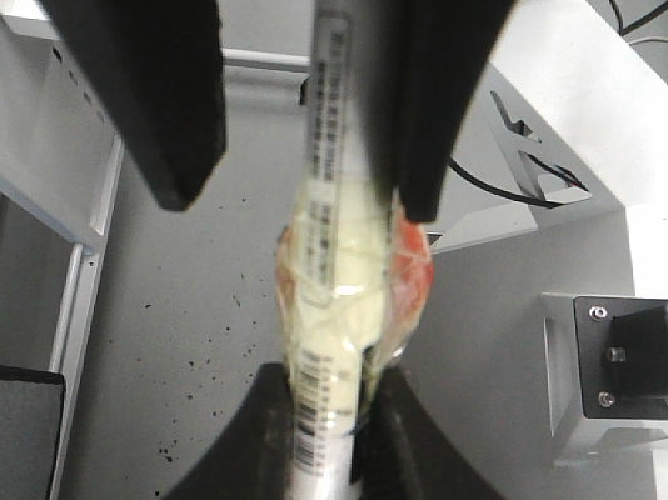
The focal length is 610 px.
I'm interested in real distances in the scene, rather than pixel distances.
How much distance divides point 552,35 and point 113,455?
91.1cm

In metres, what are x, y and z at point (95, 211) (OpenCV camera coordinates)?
(-0.267, -0.043, 0.694)

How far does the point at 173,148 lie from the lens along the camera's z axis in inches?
3.36

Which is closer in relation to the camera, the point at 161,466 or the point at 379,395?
the point at 379,395

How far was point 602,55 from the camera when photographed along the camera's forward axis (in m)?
0.491

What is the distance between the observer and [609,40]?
0.495 m

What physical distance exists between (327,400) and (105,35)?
62mm

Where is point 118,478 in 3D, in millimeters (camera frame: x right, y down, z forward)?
(-351, 371, 1020)

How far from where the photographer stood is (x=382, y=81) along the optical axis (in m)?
0.081

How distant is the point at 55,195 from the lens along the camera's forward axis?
0.574m

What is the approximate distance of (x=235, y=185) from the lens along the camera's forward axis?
3.826 feet

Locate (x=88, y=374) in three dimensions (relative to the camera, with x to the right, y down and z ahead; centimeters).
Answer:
(-41.6, 21.0, 105.4)

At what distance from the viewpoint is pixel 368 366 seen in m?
0.100

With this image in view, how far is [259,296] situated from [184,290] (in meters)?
0.134

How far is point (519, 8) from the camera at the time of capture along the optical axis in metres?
0.496

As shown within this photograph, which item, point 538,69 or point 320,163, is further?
point 538,69

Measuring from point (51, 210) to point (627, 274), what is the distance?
19.06 inches

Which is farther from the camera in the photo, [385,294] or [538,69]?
[538,69]

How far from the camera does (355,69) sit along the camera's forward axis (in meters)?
0.080

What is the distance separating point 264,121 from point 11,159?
0.757 m

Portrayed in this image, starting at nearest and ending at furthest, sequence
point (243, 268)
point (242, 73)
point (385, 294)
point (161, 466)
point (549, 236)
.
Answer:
point (385, 294)
point (549, 236)
point (161, 466)
point (243, 268)
point (242, 73)

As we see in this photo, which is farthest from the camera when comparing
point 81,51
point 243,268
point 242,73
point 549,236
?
point 242,73

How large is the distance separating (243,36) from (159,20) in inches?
48.66
